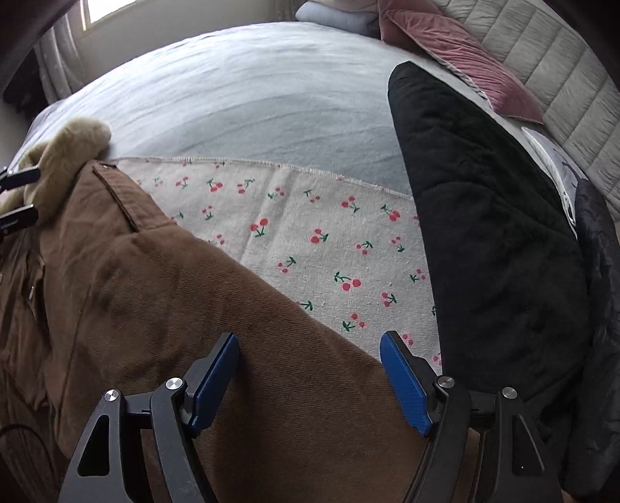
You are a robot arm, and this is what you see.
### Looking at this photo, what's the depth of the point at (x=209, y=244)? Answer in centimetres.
About 14.1 cm.

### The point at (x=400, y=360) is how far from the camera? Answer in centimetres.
About 8.6 cm.

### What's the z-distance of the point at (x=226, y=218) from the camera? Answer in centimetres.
About 18.4 cm.

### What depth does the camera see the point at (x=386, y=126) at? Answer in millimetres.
About 275 mm.

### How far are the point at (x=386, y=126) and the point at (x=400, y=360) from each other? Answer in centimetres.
About 29.0 cm.

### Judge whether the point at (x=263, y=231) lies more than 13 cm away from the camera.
Yes.

